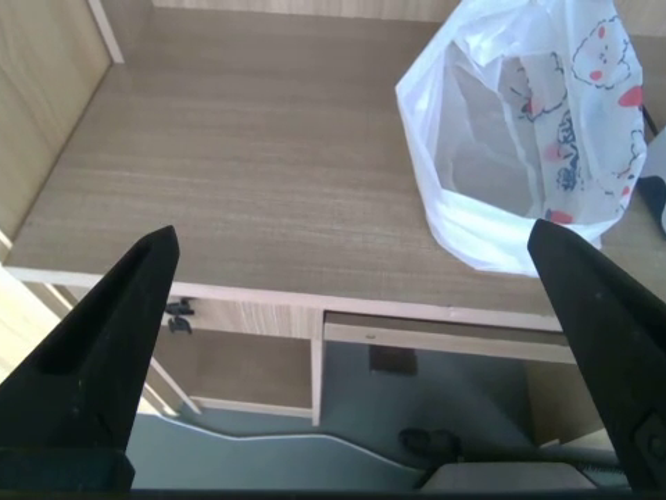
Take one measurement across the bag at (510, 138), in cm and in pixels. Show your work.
Real size ~ 20.4 cm
Edge pixels: (407, 138), (643, 138)
Apparent size = 643 - 407 = 236 px
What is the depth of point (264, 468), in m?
0.98
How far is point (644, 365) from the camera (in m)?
0.09
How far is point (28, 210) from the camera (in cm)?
46.9
